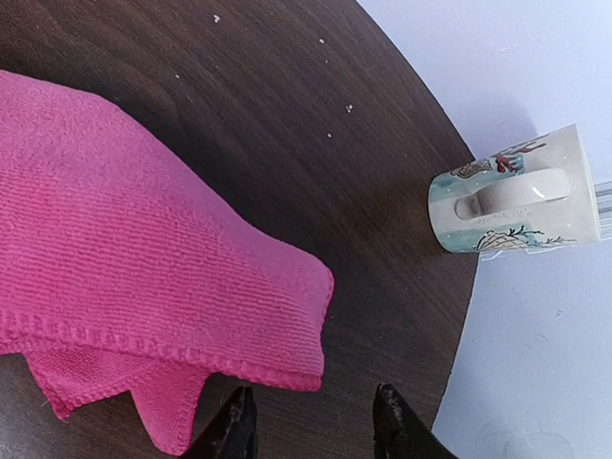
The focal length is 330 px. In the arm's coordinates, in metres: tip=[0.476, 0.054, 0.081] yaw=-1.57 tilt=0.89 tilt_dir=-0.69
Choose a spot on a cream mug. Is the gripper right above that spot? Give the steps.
Cream mug: pixel (528, 196)
Where the gripper would land: (230, 366)
Gap right in the picture ~ 0.122 m
Gap up in the picture ~ 0.081 m
Picture right, in the arm's axes = (cos(yaw), sin(yaw)) = (cos(-1.57), sin(-1.57)) = (0.001, -1.000)
Picture up, in the arm's axes = (-sin(yaw), cos(yaw)) = (1.000, 0.001)
Move = gap right * picture right + gap up * picture up = 0.122 * (0.001, -1.000) + 0.081 * (1.000, 0.001) = (0.081, -0.122) m
Goal = tip + move = (0.476, 0.054) + (0.081, -0.122) = (0.557, -0.068) m
Distance to move = sqrt(0.081**2 + (-0.122)**2) = 0.146 m
Lined up (within 0.02 m)? 0.146 >= 0.02, so no
